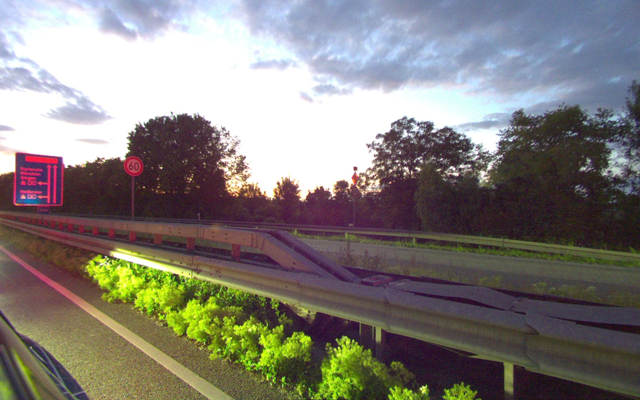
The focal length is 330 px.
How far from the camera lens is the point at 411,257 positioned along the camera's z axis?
11548 mm

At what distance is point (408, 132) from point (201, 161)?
2065 centimetres

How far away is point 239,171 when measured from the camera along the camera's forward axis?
1411 inches

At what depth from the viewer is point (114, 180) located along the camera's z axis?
149ft

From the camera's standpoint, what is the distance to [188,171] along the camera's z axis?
108 feet

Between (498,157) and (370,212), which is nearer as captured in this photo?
(498,157)

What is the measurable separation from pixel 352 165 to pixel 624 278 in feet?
42.0

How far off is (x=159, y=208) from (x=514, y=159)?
1447 inches

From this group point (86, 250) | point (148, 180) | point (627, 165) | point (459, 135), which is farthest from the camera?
point (148, 180)

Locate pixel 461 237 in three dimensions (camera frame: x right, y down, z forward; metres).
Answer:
(6.27, 1.63, 14.25)

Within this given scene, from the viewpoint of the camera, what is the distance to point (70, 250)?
357 inches

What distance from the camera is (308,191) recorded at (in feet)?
257

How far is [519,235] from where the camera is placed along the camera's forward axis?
15.5m

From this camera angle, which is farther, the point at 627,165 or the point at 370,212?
the point at 370,212

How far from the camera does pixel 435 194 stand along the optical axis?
19.8m

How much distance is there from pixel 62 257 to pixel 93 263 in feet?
7.42

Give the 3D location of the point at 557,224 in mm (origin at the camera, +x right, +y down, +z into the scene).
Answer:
(10657, 1108, 14634)

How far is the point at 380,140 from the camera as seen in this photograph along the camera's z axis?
116 feet

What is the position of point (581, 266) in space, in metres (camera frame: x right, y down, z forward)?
(8.15, 2.01, 10.16)

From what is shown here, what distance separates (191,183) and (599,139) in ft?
100

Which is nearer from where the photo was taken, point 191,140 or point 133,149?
point 191,140

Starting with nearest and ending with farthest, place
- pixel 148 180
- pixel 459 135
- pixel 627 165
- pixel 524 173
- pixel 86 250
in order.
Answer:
1. pixel 86 250
2. pixel 627 165
3. pixel 524 173
4. pixel 459 135
5. pixel 148 180

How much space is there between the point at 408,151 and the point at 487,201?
51.3ft
